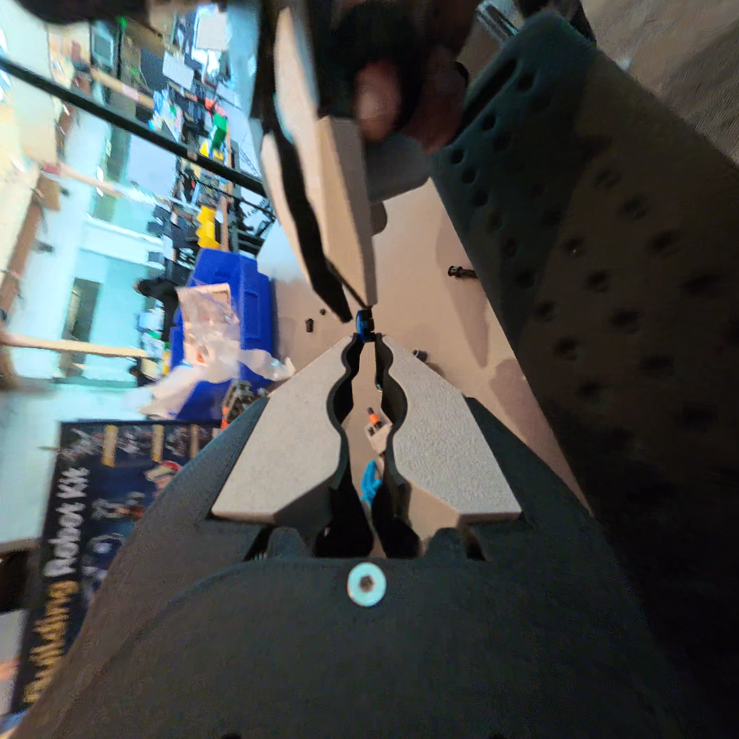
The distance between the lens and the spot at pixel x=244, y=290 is 45.6 cm.
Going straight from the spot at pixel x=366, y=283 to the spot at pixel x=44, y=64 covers 698.0 cm.
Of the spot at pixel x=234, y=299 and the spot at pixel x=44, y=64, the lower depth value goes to the spot at pixel x=234, y=299.
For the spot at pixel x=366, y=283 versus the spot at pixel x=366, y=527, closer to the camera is the spot at pixel x=366, y=283.
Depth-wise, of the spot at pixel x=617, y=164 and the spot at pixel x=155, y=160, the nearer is the spot at pixel x=617, y=164.
